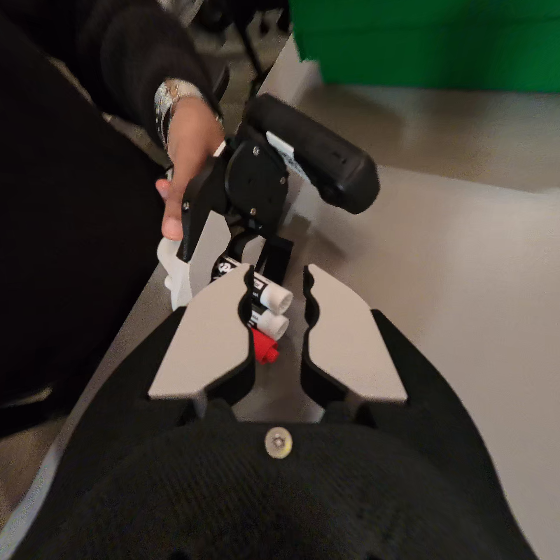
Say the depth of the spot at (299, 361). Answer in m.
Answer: 0.192
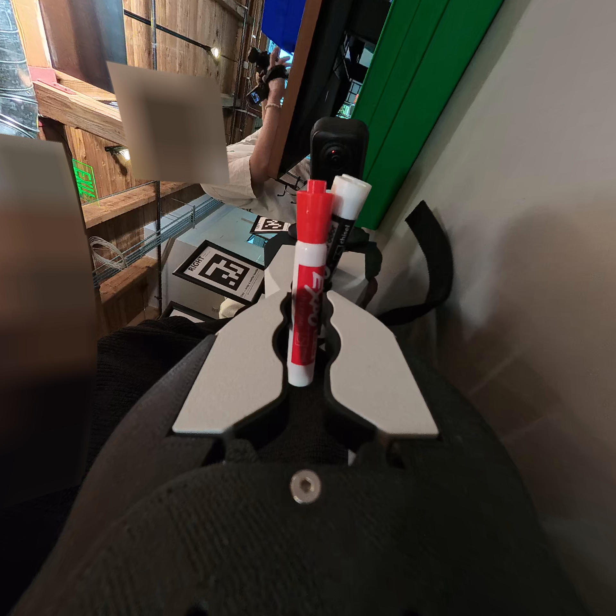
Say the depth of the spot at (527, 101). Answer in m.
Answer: 0.163
